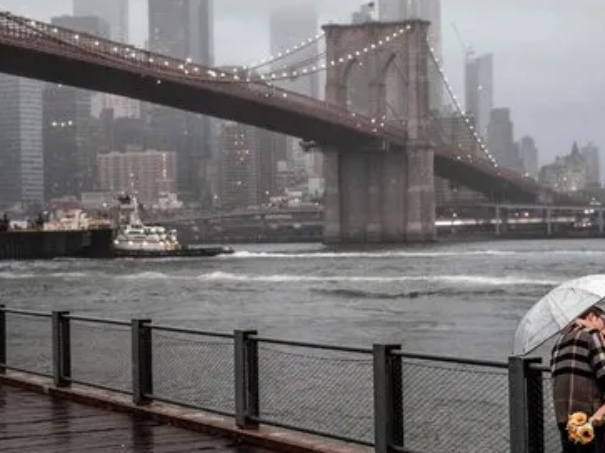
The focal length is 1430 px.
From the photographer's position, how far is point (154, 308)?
49.3 metres

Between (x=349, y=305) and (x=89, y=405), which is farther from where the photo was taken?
(x=349, y=305)

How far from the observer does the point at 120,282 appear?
237 ft

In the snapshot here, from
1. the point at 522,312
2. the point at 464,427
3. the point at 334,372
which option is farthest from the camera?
the point at 522,312

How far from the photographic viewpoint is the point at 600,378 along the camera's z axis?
6.72 meters

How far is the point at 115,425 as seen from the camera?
40.1 feet

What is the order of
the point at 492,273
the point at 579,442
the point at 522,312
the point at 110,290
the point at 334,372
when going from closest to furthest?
the point at 579,442 → the point at 334,372 → the point at 522,312 → the point at 110,290 → the point at 492,273

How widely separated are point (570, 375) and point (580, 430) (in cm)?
26

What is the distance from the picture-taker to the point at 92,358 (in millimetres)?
18809

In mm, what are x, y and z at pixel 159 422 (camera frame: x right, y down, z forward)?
(-1243, 1698, 12354)

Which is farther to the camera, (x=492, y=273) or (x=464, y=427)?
(x=492, y=273)

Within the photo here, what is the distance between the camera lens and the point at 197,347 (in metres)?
24.9

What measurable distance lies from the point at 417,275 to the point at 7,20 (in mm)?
27076

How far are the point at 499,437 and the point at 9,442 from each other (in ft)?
27.4

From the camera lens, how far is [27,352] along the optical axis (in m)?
30.0

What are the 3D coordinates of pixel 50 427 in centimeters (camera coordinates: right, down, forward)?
(-216, 173, 1223)

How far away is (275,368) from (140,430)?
584 centimetres

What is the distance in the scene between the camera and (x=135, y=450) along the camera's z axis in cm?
1088

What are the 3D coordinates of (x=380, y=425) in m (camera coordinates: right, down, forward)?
(0.53, 1.35, 9.72)

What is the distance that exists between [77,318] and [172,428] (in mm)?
2160

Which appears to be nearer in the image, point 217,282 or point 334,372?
point 334,372

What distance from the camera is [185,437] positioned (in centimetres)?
1150

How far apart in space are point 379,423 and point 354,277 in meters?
62.3
